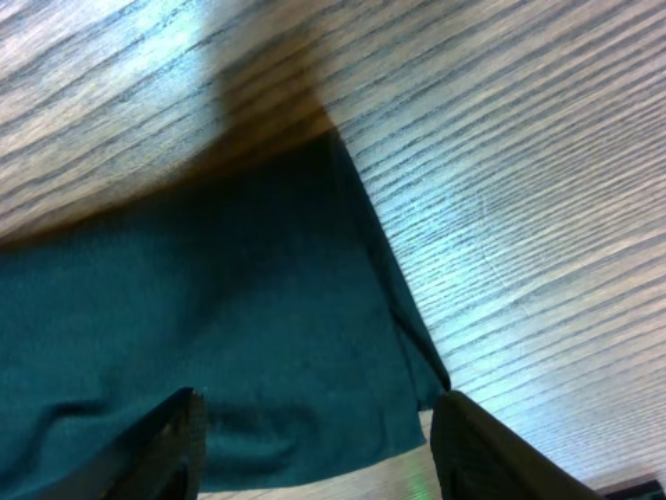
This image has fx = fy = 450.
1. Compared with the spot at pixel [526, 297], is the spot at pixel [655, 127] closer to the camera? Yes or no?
Yes
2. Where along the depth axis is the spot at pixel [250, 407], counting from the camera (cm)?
19.7 centimetres
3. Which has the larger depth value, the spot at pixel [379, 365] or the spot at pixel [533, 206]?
The spot at pixel [379, 365]
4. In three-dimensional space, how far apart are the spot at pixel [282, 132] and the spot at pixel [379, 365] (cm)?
10.6 centimetres
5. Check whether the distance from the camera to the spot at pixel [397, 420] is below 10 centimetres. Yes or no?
No
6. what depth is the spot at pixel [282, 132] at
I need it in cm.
13.4 centimetres
